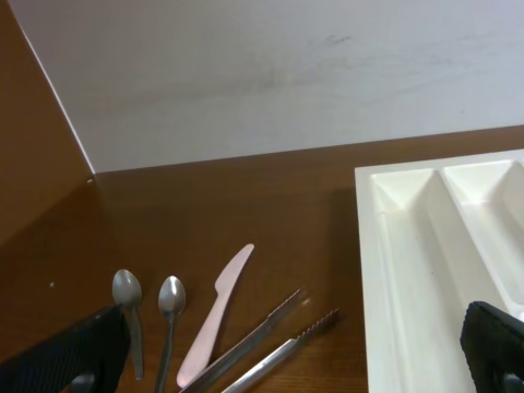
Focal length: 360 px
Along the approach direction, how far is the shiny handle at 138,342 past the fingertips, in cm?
15.6cm

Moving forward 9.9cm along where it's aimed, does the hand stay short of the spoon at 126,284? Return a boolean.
true

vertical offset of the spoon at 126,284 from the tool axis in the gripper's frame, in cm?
16.7cm down

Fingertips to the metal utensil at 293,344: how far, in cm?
20.4cm

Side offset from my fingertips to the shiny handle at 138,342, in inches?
5.7in left

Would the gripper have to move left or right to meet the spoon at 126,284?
left

